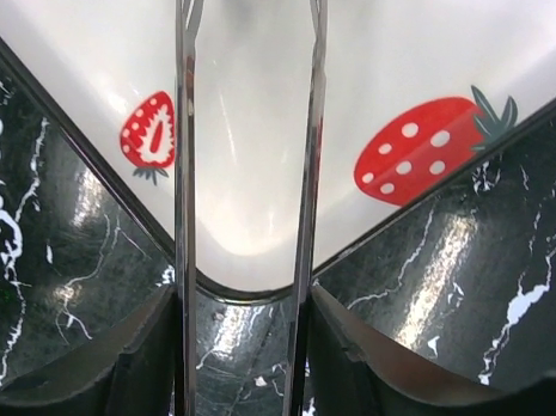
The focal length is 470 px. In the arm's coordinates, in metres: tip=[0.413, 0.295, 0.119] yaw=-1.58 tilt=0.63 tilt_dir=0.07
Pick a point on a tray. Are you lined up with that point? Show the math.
Tray: pixel (454, 37)
Going straight down, the gripper lands at: (253, 224)
Gap right in the picture ~ 0.094 m
Gap up in the picture ~ 0.091 m
Picture right, in the arm's axes = (cos(yaw), sin(yaw)) = (cos(-1.58), sin(-1.58)) = (-0.009, -1.000)
Picture up, in the arm's axes = (-sin(yaw), cos(yaw)) = (1.000, -0.009)
Move = gap right * picture right + gap up * picture up = 0.094 * (-0.009, -1.000) + 0.091 * (1.000, -0.009) = (0.090, -0.095) m
Target = tip + move = (0.413, 0.295) + (0.090, -0.095) = (0.503, 0.200) m
Length of the move = sqrt(0.090**2 + (-0.095)**2) = 0.131 m
Lined up (within 0.02 m)? 0.131 >= 0.02, so no
